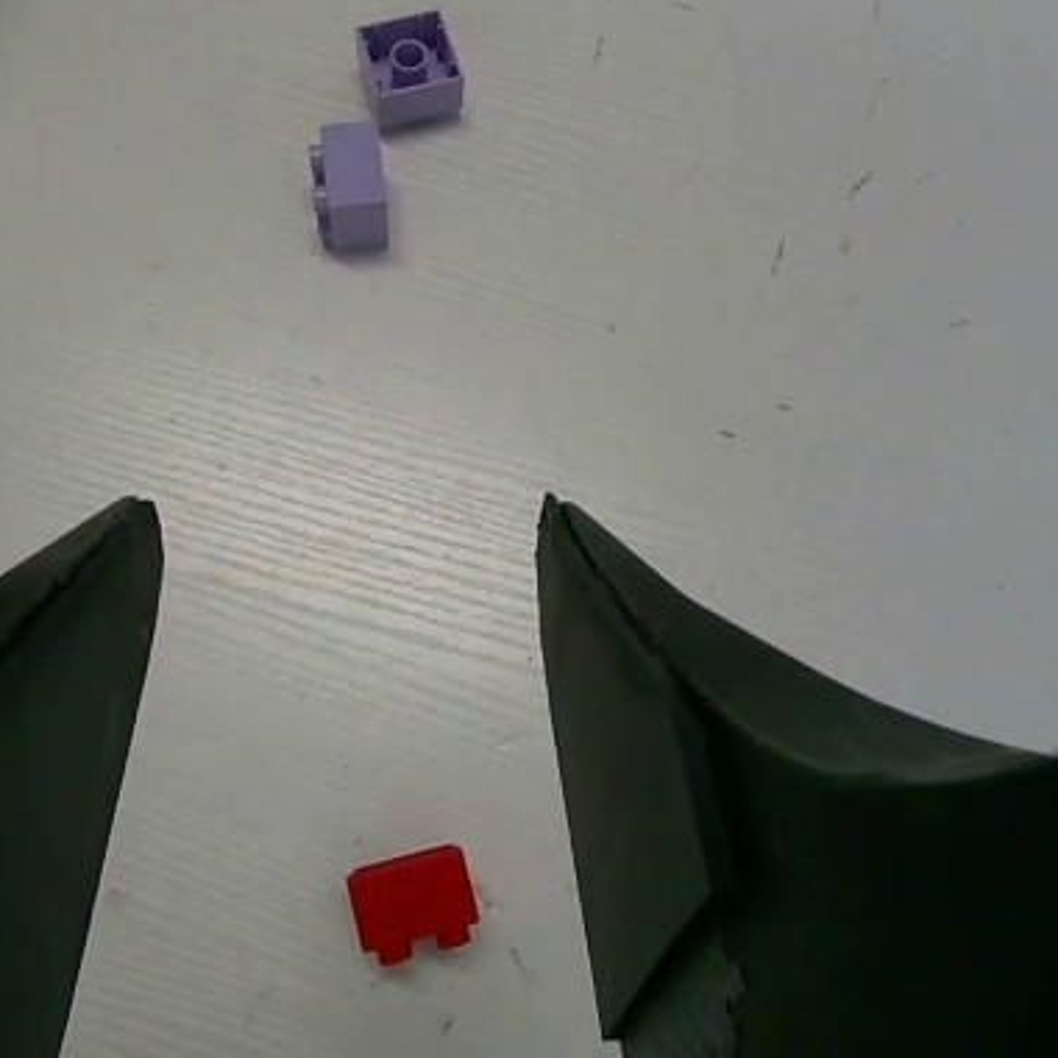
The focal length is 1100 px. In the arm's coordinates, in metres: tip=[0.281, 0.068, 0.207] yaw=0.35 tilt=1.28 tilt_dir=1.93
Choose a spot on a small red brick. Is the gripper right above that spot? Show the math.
Small red brick: pixel (413, 903)
Spot straight below the gripper: (381, 707)
Offset right in the picture ~ 0.009 m
Offset up in the picture ~ -0.053 m
Picture right, in the arm's axes = (cos(yaw), sin(yaw)) = (cos(0.35), sin(0.35)) = (0.939, 0.343)
Picture up, in the arm's axes = (-sin(yaw), cos(yaw)) = (-0.343, 0.939)
Move = offset right * picture right + offset up * picture up = 0.009 * (0.939, 0.343) + (-0.053) * (-0.343, 0.939) = (0.027, -0.047) m
New position = tip + move = (0.281, 0.068) + (0.027, -0.047) = (0.308, 0.021) m
Length of the move = sqrt(0.027**2 + (-0.047)**2) = 0.054 m
Lined up (within 0.02 m)? 0.054 >= 0.02, so no
